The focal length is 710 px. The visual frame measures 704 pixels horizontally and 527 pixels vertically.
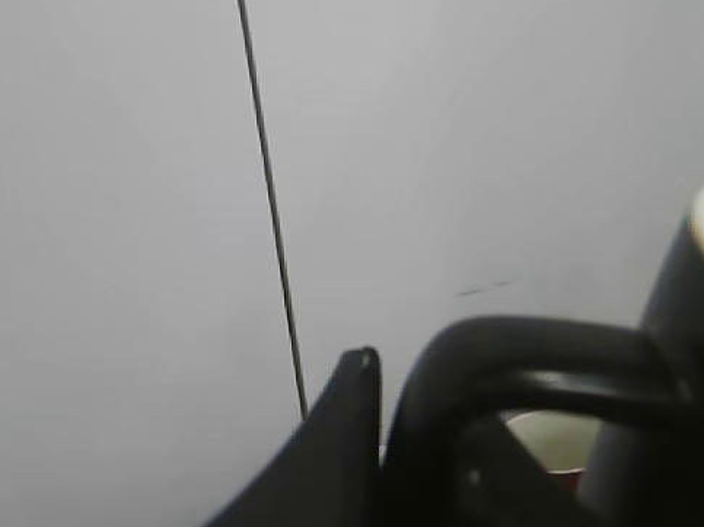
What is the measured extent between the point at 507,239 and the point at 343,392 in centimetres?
42.7

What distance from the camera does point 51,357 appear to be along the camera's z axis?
41.9cm

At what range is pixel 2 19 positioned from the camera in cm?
37.9

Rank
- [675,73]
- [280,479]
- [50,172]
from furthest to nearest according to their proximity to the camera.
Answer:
[675,73], [50,172], [280,479]

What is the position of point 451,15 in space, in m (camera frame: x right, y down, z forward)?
(0.066, -0.165, 0.464)

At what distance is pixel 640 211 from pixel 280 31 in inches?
12.20

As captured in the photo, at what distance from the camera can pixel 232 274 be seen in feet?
1.461

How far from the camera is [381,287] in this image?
482 millimetres

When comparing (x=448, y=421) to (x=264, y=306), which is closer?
(x=448, y=421)

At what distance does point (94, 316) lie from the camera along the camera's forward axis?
1.387 ft

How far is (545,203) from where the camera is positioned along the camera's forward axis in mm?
517

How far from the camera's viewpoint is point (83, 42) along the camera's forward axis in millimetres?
394

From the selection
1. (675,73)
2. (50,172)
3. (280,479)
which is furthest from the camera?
(675,73)

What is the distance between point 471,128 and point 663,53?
0.569ft

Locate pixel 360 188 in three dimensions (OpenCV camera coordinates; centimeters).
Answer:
(0.6, -4.9, 46.4)

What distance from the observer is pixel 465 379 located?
8.7cm

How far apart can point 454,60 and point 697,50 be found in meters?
0.211

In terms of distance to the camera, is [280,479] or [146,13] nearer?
[280,479]

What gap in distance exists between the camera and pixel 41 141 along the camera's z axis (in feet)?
1.298

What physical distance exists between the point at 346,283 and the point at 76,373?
6.60 inches

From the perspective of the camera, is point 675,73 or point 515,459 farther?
point 675,73

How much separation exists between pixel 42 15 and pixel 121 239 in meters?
0.128

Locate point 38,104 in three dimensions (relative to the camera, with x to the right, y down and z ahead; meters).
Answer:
(-0.168, -0.086, 0.392)
